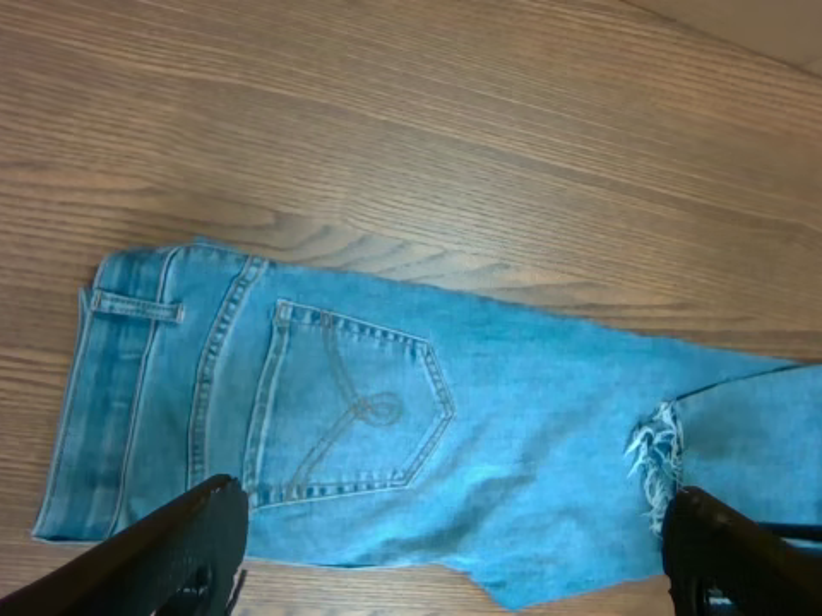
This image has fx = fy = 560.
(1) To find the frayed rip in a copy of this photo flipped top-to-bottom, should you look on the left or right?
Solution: right
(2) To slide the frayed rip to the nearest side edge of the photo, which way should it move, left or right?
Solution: right
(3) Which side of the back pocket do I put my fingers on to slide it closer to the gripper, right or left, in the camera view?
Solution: left
